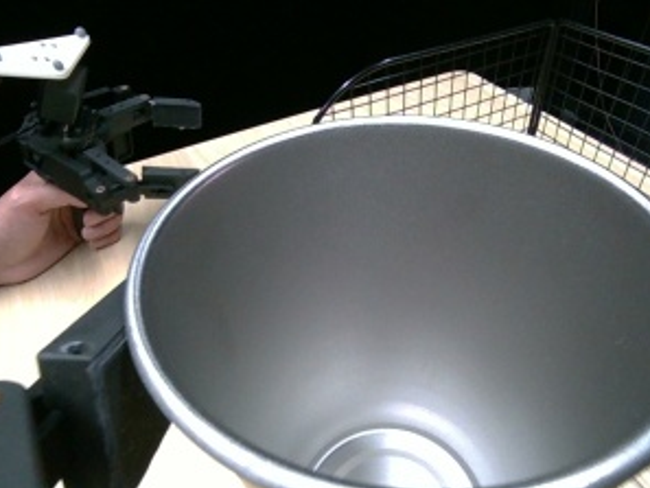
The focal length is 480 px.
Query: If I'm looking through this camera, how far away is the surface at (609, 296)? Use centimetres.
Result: Roughly 7.6 centimetres from the viewpoint.
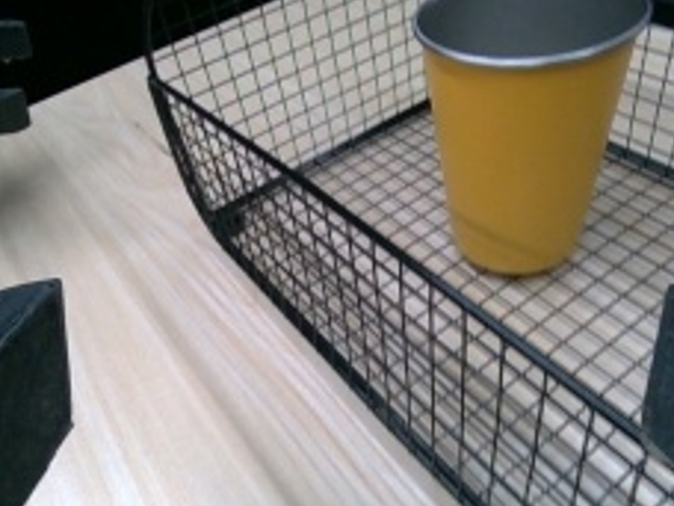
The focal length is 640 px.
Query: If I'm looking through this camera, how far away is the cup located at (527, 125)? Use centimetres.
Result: Roughly 23.8 centimetres from the viewpoint.
